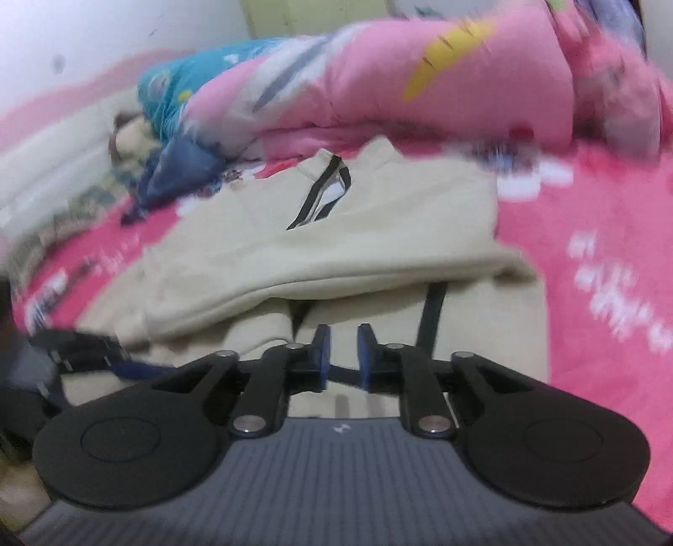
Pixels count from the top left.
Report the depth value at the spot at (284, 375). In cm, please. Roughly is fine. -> About 7 centimetres from the camera.
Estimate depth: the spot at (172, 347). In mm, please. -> 259 millimetres from the camera.
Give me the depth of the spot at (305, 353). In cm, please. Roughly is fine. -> Roughly 9 centimetres from the viewpoint.
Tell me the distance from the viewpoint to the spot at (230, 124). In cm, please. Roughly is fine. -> Looks like 65 centimetres.
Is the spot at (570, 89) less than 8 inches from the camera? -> No
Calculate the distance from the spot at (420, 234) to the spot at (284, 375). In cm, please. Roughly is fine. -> Roughly 26 centimetres in a straight line.
